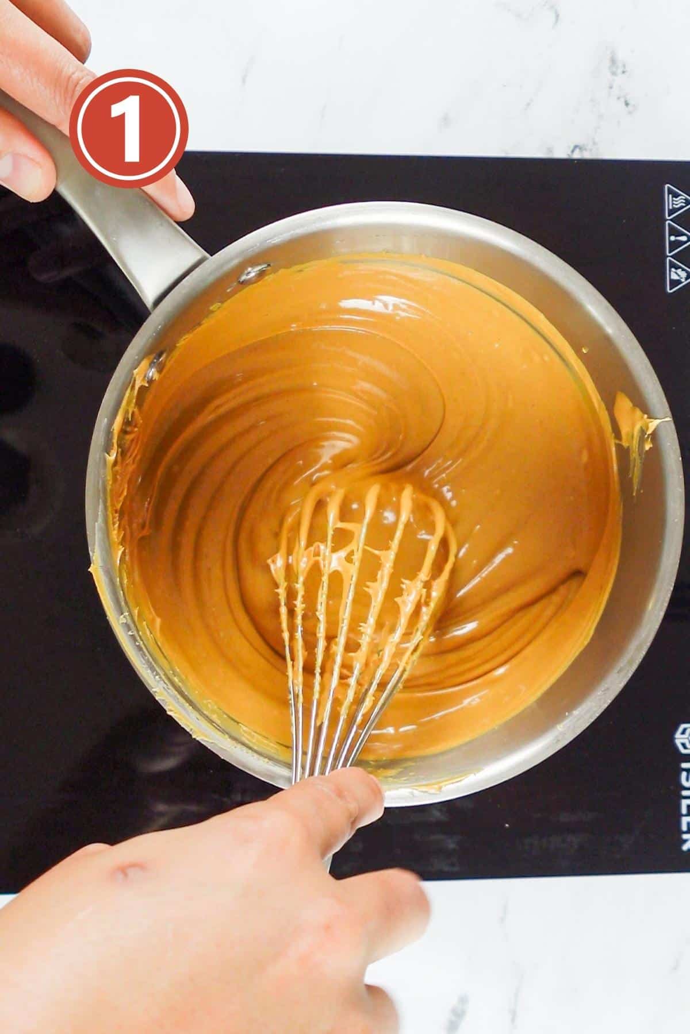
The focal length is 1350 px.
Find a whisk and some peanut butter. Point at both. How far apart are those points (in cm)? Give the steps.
Whisk: pixel (356, 609), depth ~ 41.3 cm
Peanut butter: pixel (358, 421), depth ~ 40.8 cm
Difference in the image plane ~ 5.7 cm
Depth difference = 41.3 - 40.8 = 0.5 cm
Distance = sqrt(difference in the image plane**2 + depth difference**2) = sqrt(5.7**2 + 0.5**2) = 5.7 cm
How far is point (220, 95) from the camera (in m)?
0.427
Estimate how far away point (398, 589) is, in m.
0.414
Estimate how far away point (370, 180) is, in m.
0.421
